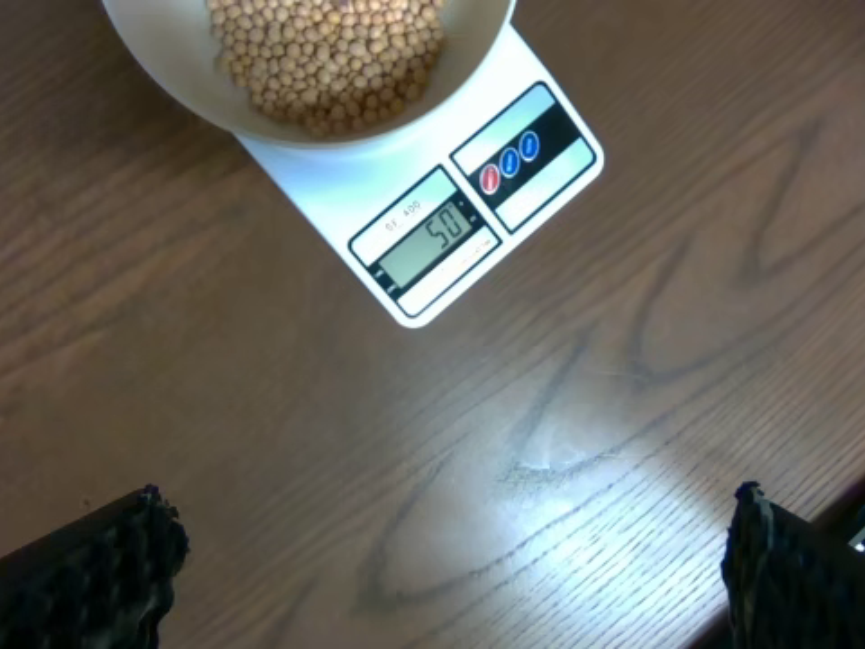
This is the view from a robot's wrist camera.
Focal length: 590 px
gripper approach offset of the bowl seen at [175, 54] (cm): 20.3
gripper approach offset of the small white rectangular scale seen at [424, 206] (cm): 24.2
wrist cam up-down from the gripper's centerline to the bowl seen at [175, 54] (cm): 6.6 up
L/R of the bowl seen at [175, 54] w.r.t. gripper: left
L/R of the small white rectangular scale seen at [424, 206] w.r.t. gripper: left
